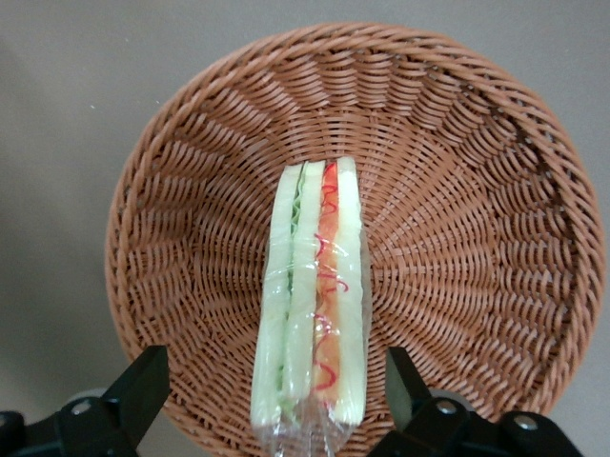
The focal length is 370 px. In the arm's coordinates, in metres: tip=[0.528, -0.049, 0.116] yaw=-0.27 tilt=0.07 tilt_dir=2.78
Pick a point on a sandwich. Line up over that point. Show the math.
Sandwich: at (314, 295)
Where the gripper would land: (280, 351)
Gap right in the image ~ 0.015 m
Gap up in the image ~ 0.021 m
Image right, in the arm's axes = (cos(yaw), sin(yaw)) = (cos(-0.27), sin(-0.27)) = (0.964, -0.267)
Image up, in the arm's axes = (-sin(yaw), cos(yaw)) = (0.267, 0.964)
Move = gap right * image right + gap up * image up = 0.015 * (0.964, -0.267) + 0.021 * (0.267, 0.964) = (0.020, 0.016) m
Target = tip + move = (0.528, -0.049) + (0.020, 0.016) = (0.548, -0.033) m
Length of the move = sqrt(0.020**2 + 0.016**2) = 0.026 m
Already lined up (within 0.02 m)? 0.026 >= 0.02, so no
